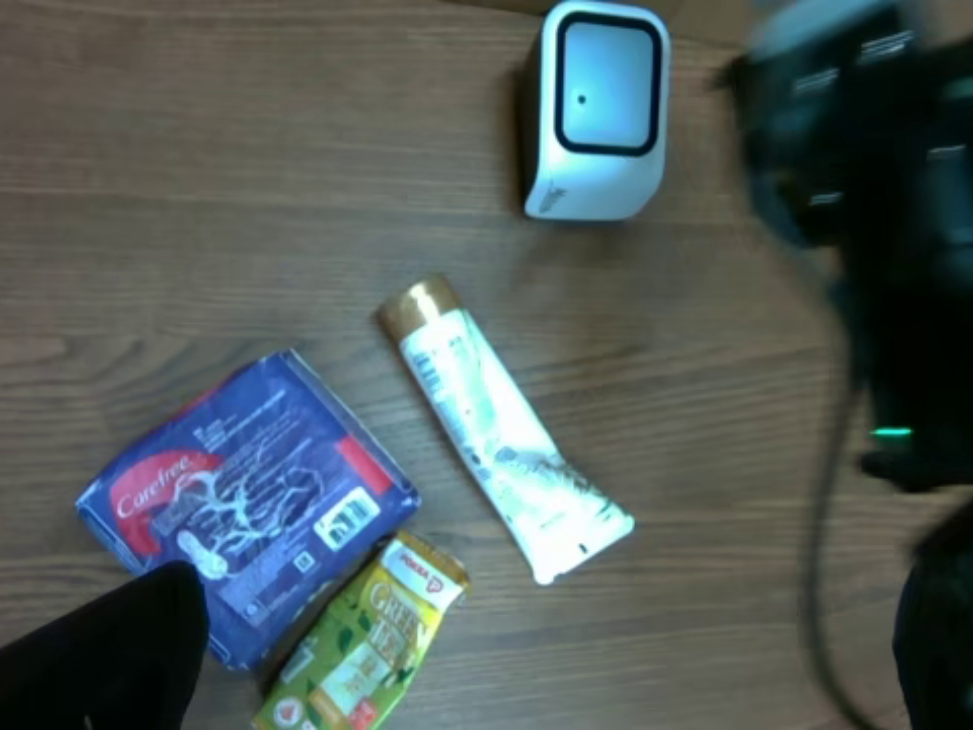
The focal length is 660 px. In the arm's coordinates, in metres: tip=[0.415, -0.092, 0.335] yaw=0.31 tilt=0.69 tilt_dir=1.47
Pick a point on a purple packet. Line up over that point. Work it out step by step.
Purple packet: at (260, 493)
Going straight down, the gripper lands at: (376, 508)
Gap right in the picture: about -0.061 m
Gap up in the picture: about 0.008 m
Picture right, in the arm's axes = (cos(yaw), sin(yaw)) = (cos(0.31), sin(0.31)) = (0.952, 0.305)
Picture up, in the arm's axes = (-sin(yaw), cos(yaw)) = (-0.305, 0.952)
Move = gap right * picture right + gap up * picture up = -0.061 * (0.952, 0.305) + 0.008 * (-0.305, 0.952) = (-0.061, -0.011) m
Target = tip + move = (0.415, -0.092) + (-0.061, -0.011) = (0.354, -0.103) m
Length of the move = sqrt((-0.061)^2 + (-0.011)^2) = 0.062 m
Lined up before moving (within 0.02 m)? 0.062 >= 0.02, so no
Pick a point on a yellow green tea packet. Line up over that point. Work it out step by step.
Yellow green tea packet: at (349, 670)
Going straight down, the gripper lands at: (376, 508)
Gap right in the picture: about -0.010 m
Gap up in the picture: about -0.088 m
Picture right, in the arm's axes = (cos(yaw), sin(yaw)) = (cos(0.31), sin(0.31)) = (0.952, 0.305)
Picture up, in the arm's axes = (-sin(yaw), cos(yaw)) = (-0.305, 0.952)
Move = gap right * picture right + gap up * picture up = -0.010 * (0.952, 0.305) + (-0.088) * (-0.305, 0.952) = (0.017, -0.087) m
Target = tip + move = (0.415, -0.092) + (0.017, -0.087) = (0.432, -0.179) m
Length of the move = sqrt(0.017^2 + (-0.087)^2) = 0.089 m
Lined up before moving (within 0.02 m)? 0.089 >= 0.02, so no
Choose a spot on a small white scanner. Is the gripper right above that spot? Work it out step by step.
Small white scanner: at (592, 94)
Going straight down, the gripper lands at: (376, 508)
Gap right in the picture: about 0.120 m
Gap up in the picture: about 0.260 m
Picture right, in the arm's axes = (cos(yaw), sin(yaw)) = (cos(0.31), sin(0.31)) = (0.952, 0.305)
Picture up, in the arm's axes = (-sin(yaw), cos(yaw)) = (-0.305, 0.952)
Move = gap right * picture right + gap up * picture up = 0.120 * (0.952, 0.305) + 0.260 * (-0.305, 0.952) = (0.035, 0.284) m
Target = tip + move = (0.415, -0.092) + (0.035, 0.284) = (0.450, 0.192) m
Length of the move = sqrt(0.035^2 + 0.284^2) = 0.286 m
Lined up (within 0.02 m)? 0.286 >= 0.02, so no
